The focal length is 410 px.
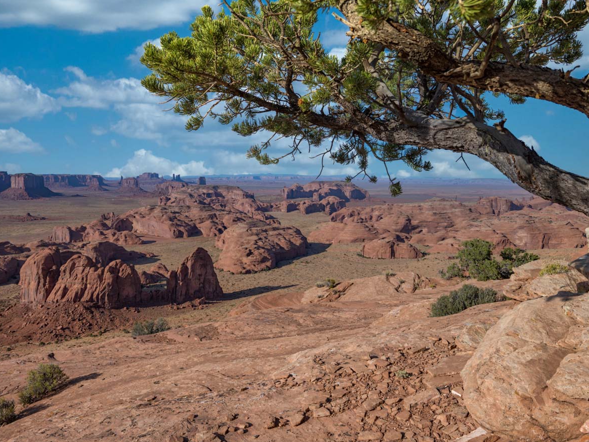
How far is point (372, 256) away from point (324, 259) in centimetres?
569

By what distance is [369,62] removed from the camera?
18.7 feet

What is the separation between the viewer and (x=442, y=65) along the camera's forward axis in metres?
4.10

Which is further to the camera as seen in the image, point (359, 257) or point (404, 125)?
point (359, 257)

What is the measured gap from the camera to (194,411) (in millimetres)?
7081

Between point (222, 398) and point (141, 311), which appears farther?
point (141, 311)

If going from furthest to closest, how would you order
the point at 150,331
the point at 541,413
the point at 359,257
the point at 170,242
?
the point at 170,242 → the point at 359,257 → the point at 150,331 → the point at 541,413

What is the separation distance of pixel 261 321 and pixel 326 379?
1070 cm

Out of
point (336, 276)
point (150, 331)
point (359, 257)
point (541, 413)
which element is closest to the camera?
point (541, 413)

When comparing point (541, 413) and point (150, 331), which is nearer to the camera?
point (541, 413)

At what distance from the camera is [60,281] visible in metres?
25.6

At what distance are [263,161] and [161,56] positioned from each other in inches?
148

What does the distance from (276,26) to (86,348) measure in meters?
16.5

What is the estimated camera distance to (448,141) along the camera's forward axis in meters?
5.21

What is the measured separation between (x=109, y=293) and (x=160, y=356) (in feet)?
46.7

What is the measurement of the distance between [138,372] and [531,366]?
32.9ft

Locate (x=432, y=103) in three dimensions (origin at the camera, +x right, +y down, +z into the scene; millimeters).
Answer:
(1882, -1634, 5749)

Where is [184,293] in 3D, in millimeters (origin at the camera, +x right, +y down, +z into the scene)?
(-8154, 5320, 29733)

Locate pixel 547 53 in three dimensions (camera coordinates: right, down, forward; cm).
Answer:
(419, -282, 708)

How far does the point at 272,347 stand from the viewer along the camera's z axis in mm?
12250

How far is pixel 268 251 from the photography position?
4507 centimetres

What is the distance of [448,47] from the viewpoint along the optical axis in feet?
21.2

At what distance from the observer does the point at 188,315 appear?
26699 millimetres
